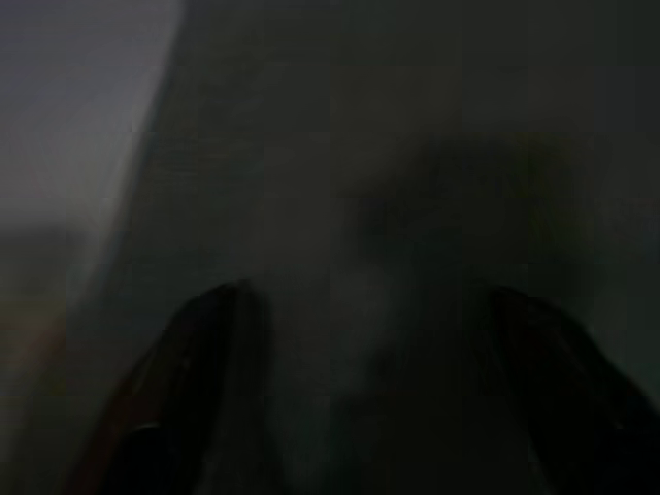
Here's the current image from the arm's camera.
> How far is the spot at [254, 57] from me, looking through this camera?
Approximately 133 mm.
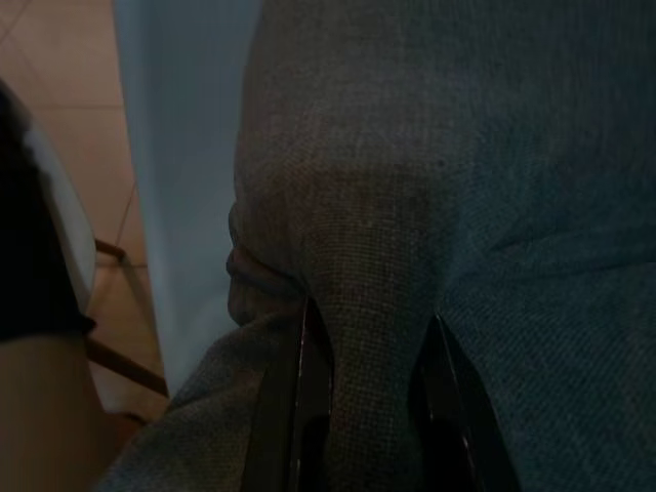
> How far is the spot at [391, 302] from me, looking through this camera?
Approximately 71 mm.
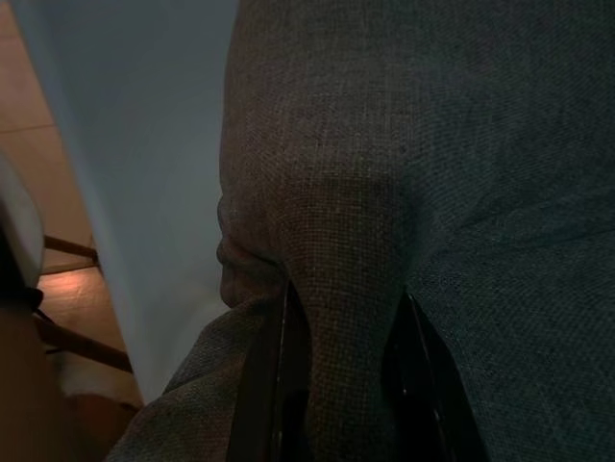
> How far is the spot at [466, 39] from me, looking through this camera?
Approximately 90 mm.
